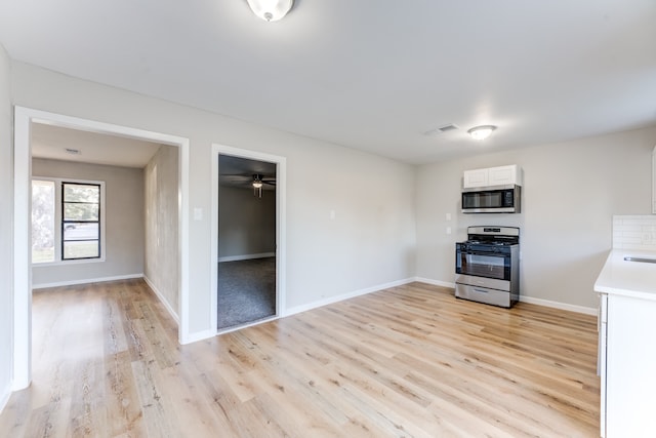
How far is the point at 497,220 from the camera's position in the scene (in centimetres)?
464

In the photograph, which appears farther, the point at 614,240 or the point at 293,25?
the point at 614,240

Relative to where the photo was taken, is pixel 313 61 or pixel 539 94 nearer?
pixel 313 61

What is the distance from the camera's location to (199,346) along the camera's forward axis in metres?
2.84

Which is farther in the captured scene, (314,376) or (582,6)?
(314,376)

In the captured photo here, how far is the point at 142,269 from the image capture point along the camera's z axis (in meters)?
6.11

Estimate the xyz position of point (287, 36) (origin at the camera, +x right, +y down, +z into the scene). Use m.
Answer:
(-0.26, -1.17, 1.79)

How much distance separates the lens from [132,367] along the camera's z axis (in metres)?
2.42

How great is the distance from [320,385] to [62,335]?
2974 millimetres

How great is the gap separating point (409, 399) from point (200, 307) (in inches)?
87.5

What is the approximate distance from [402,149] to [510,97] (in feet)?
6.56

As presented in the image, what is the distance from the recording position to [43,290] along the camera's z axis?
193 inches

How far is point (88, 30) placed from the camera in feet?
5.78

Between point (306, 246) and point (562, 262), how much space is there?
144 inches

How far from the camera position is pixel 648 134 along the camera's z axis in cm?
340

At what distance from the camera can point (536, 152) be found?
168 inches

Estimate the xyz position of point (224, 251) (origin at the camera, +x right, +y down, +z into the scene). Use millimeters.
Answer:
(-3281, 1045, 8914)

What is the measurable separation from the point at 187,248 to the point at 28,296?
117 cm

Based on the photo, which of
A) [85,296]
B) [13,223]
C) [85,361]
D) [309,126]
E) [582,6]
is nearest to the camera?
[582,6]

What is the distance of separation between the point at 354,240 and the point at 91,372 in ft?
11.3

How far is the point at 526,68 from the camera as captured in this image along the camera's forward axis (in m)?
2.13

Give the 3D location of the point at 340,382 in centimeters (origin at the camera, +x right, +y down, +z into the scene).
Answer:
(10, 130, 222)

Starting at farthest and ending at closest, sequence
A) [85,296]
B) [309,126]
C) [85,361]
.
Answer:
[85,296]
[309,126]
[85,361]
